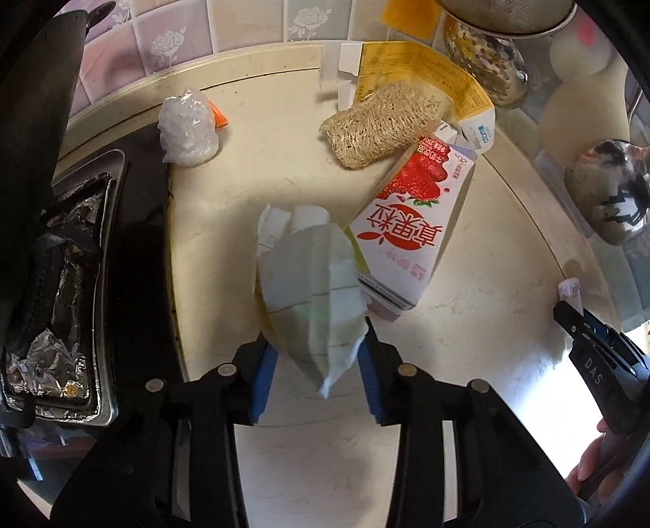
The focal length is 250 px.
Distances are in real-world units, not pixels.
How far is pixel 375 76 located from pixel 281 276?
0.26m

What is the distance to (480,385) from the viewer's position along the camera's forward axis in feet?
0.21

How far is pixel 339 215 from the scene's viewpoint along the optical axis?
17.5 cm

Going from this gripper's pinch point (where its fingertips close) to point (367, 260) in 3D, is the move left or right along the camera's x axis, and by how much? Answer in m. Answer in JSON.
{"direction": "right", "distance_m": 0.025}

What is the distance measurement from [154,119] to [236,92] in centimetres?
12.4

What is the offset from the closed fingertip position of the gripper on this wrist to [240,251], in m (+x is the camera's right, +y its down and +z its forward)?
(-0.052, -0.039, 0.029)

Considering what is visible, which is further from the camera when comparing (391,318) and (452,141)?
(452,141)

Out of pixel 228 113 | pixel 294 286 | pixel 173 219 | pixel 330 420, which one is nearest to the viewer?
pixel 294 286

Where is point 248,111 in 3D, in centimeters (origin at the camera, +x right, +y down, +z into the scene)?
(-8.3, -16.9, 24.4)

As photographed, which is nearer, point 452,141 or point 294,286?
point 294,286

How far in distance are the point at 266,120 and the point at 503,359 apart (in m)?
0.30

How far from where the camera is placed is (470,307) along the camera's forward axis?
147 mm

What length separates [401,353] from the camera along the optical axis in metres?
0.13

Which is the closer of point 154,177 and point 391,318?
point 391,318

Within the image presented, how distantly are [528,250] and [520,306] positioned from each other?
0.06 metres

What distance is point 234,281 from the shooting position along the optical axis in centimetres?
15.0

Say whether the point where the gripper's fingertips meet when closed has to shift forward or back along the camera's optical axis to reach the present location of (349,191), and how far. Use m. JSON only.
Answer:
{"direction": "forward", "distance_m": 0.057}

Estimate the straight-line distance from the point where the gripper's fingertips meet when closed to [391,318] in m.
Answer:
0.04

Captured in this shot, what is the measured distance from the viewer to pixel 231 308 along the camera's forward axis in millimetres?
142

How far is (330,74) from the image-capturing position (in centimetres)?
21.7

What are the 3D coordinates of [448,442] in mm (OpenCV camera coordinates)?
(80, 114, 108)

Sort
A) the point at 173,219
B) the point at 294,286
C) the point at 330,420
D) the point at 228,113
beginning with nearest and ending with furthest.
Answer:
1. the point at 294,286
2. the point at 330,420
3. the point at 173,219
4. the point at 228,113

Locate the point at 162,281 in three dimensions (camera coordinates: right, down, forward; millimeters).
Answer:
(-106, 16, 143)

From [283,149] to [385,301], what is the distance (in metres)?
0.16

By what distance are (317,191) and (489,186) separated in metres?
0.18

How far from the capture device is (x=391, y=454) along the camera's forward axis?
105 millimetres

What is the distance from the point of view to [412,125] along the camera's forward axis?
161 millimetres
